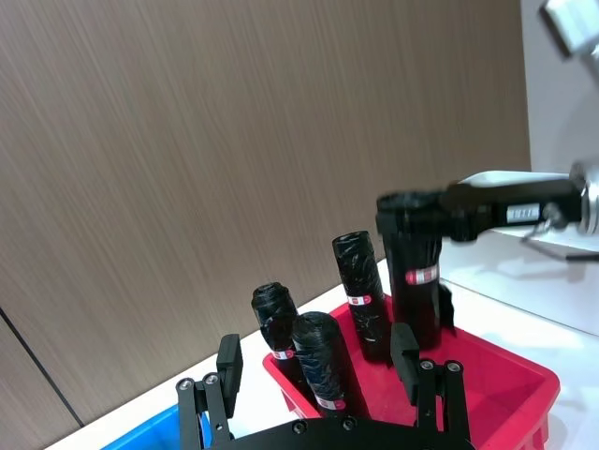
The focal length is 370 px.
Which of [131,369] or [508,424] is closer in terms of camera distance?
[508,424]

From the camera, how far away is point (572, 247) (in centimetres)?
36.8

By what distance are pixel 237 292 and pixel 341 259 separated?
222mm

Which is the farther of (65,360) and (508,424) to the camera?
(65,360)

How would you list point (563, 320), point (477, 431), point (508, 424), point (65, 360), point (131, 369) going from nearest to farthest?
point (508, 424) → point (477, 431) → point (563, 320) → point (65, 360) → point (131, 369)

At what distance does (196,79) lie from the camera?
1.656ft

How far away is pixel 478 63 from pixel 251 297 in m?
0.62

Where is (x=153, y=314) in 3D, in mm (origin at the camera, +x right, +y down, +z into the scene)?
(-211, 135, 522)

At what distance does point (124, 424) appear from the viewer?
487mm

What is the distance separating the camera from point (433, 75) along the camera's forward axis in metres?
0.68

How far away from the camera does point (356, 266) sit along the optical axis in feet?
1.38

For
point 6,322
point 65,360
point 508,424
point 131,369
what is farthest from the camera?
point 131,369

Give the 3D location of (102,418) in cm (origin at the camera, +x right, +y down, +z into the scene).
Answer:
(-27.6, 27.6, 50.6)

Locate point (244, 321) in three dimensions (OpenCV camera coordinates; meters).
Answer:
(-0.090, 0.162, 0.589)

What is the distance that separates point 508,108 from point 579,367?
1.918 ft

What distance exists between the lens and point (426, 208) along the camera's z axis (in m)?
0.29

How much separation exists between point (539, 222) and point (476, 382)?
0.633 ft

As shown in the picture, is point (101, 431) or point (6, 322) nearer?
point (6, 322)

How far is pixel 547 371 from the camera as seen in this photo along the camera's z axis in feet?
1.00

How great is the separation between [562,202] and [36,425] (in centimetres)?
63.7

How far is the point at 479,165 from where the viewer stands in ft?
2.53

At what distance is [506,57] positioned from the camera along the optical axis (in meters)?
0.75

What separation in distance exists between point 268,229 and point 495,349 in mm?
353
